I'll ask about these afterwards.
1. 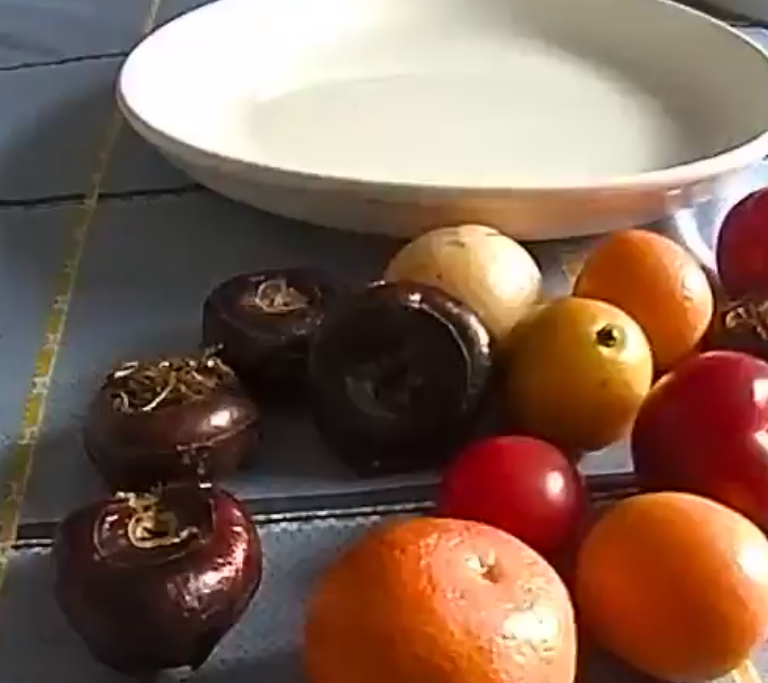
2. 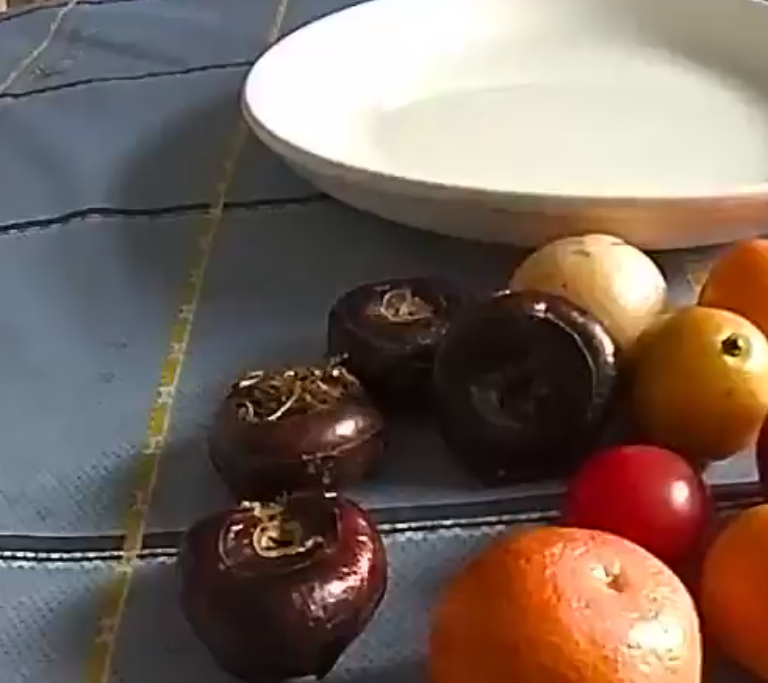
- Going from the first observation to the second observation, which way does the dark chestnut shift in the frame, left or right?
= right
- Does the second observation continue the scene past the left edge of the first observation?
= yes
